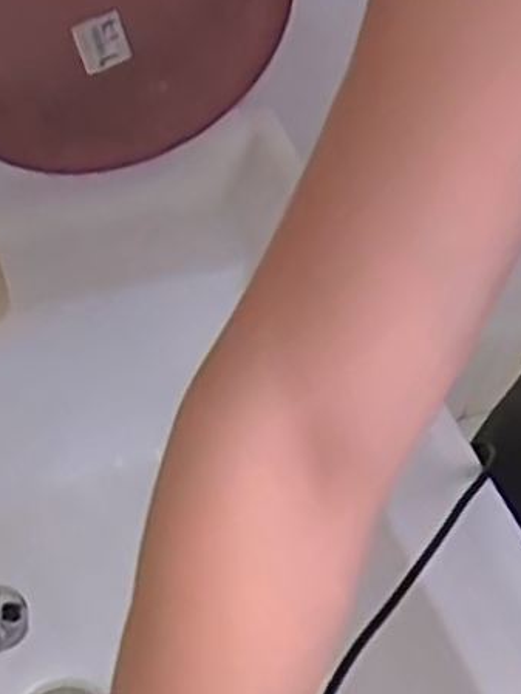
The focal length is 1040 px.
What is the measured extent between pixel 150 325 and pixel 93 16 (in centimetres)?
21.2

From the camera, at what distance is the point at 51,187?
2.349 feet

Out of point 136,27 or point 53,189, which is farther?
point 53,189

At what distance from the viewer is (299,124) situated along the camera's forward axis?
0.784 m

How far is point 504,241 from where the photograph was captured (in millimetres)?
323

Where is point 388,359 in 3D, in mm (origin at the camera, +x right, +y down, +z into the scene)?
(40, 4, 330)

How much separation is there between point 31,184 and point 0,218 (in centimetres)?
3.5

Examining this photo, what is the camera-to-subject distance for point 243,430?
34.9 cm

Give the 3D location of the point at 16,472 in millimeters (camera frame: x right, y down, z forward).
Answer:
(-154, 79, 651)

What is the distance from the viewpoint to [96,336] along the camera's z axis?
0.701 metres

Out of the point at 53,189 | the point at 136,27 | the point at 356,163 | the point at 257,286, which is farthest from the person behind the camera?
the point at 53,189

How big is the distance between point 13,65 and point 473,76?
1.340ft

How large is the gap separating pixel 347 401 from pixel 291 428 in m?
0.020

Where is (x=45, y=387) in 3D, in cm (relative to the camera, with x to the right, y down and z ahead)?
(-14.2, 2.7, 67.7)

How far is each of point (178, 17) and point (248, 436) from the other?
1.301 ft

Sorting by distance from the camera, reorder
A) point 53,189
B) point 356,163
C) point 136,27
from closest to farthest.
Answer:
1. point 356,163
2. point 136,27
3. point 53,189

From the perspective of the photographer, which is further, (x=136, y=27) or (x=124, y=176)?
(x=124, y=176)

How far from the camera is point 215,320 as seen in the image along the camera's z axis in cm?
73.7

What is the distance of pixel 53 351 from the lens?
68.4 cm

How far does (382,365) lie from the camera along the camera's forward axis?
331 millimetres

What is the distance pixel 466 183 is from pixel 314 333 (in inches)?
2.63

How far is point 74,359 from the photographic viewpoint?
69.1 cm
